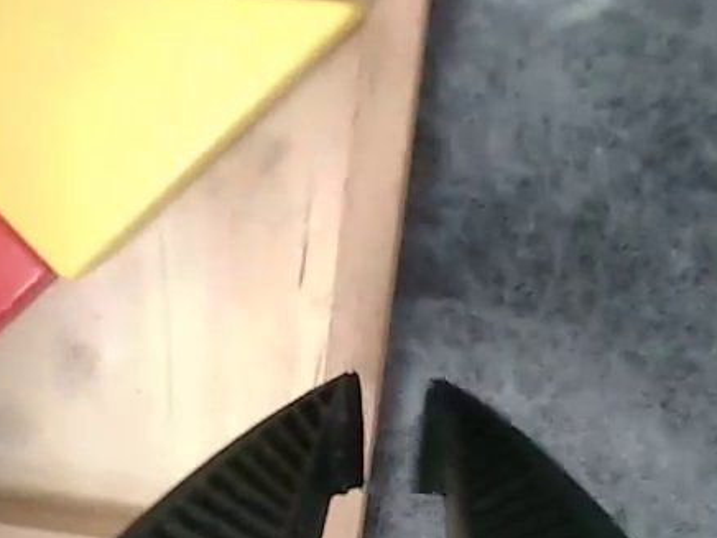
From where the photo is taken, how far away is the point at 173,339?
143mm

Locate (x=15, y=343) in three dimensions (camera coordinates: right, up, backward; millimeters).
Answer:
(-65, -14, -149)

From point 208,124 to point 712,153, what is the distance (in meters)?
0.085

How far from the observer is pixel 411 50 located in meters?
0.118

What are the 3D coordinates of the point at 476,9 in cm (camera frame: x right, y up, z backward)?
(1.9, 4.3, -12.2)

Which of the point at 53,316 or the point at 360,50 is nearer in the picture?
the point at 360,50

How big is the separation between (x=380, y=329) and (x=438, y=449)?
1.14 inches

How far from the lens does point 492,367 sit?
13.8cm

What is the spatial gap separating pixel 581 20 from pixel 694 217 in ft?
0.129

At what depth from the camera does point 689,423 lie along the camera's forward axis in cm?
13.6

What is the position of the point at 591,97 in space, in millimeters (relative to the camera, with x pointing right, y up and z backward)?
(39, 29, -123)

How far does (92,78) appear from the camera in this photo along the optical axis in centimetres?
12.5

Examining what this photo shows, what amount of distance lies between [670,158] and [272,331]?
0.254 ft

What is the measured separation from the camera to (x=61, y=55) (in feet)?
0.409

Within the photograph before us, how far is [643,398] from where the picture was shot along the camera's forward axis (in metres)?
0.136

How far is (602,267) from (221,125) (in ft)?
0.231

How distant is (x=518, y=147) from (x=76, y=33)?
7.4 cm

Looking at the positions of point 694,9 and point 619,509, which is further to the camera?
point 619,509

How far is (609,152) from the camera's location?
4.92 inches

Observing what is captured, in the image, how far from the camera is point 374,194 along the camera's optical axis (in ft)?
0.416
